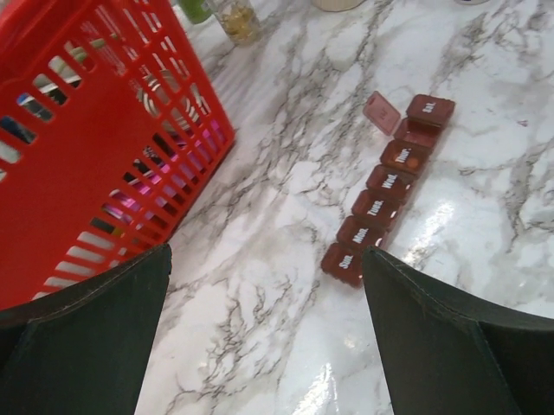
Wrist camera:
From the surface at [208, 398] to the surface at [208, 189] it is 22.0 centimetres.
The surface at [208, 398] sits 30.5 centimetres from the camera.
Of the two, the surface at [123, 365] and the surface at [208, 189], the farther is the surface at [208, 189].
